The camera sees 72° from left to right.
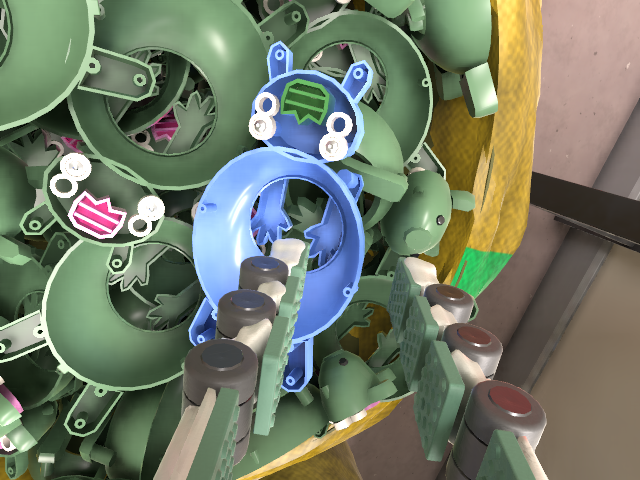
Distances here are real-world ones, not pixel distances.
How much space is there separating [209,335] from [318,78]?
125 mm

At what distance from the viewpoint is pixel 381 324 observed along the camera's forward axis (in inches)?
12.86

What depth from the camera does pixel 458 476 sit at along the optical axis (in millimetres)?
95

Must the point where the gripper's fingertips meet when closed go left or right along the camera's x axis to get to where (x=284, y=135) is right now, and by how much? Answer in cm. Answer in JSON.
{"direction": "left", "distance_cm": 2.5}

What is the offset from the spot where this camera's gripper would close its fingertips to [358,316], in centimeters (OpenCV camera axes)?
(1.6, 3.1, 14.8)

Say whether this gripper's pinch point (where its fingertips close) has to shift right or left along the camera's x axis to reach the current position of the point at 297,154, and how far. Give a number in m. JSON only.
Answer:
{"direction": "left", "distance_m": 0.019}

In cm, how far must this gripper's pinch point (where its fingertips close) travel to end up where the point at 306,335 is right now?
4.8

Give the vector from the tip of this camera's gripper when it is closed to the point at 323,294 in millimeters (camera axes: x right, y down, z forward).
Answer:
(-9, 4, 53)

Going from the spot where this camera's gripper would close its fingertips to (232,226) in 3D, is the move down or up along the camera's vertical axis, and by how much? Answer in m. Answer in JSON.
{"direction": "up", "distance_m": 0.027}

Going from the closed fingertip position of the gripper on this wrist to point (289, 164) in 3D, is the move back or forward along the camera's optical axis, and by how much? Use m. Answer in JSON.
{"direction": "forward", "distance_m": 0.049}

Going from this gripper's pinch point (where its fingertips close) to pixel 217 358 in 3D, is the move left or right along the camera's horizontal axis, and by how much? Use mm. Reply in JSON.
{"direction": "left", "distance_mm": 31}

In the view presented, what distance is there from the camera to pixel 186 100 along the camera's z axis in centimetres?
23.3

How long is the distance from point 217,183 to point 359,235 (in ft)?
0.222

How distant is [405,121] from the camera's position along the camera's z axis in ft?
0.788

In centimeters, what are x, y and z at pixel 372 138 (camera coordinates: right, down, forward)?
(2.4, -4.7, 20.5)

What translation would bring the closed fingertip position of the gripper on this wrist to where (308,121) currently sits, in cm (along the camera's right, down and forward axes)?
(-1.5, -6.7, 2.6)

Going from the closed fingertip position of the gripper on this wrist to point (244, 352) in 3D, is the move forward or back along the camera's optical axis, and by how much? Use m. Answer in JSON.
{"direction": "back", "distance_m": 0.054}

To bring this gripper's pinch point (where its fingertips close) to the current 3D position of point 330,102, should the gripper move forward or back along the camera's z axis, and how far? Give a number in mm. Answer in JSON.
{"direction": "forward", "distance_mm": 20}

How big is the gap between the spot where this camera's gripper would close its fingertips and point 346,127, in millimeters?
64

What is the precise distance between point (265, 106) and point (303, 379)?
4.78 inches
